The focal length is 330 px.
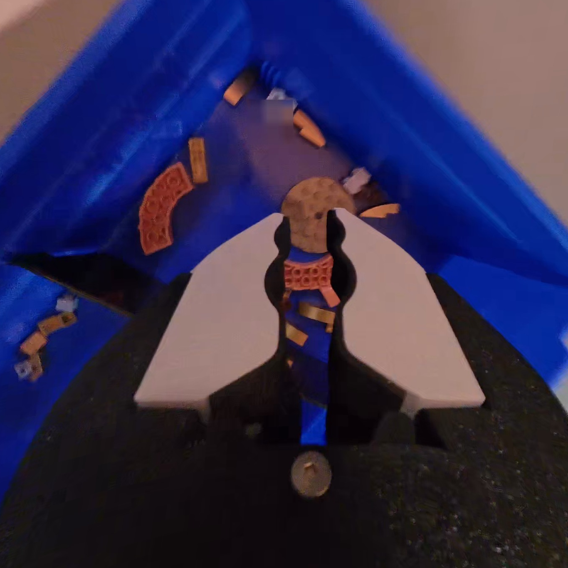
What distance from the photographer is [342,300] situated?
103 millimetres

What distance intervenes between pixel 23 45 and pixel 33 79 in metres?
0.018

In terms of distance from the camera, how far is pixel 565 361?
13.9 centimetres

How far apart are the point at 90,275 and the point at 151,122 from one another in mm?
75

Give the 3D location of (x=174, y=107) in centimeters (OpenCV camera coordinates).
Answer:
(-5.0, -8.4, 15.2)

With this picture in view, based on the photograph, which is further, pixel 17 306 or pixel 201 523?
pixel 17 306

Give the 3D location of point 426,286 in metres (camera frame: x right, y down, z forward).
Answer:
(0.039, 0.000, 0.087)

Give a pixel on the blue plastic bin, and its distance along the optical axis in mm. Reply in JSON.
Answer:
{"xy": [411, 85], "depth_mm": 105}

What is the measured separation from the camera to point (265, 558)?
0.047m

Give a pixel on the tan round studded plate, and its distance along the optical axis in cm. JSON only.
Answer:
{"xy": [309, 204], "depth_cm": 20.7}

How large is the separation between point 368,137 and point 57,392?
9.41 inches

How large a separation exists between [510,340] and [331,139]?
0.486 ft

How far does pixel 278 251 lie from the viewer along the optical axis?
0.102m

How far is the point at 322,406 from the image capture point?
183 mm

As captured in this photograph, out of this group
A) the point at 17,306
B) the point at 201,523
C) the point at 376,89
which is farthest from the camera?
the point at 17,306

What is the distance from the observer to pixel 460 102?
7.81 inches

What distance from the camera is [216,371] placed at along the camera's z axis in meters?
0.072

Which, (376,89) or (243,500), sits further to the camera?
(376,89)

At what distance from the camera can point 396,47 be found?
0.318 ft
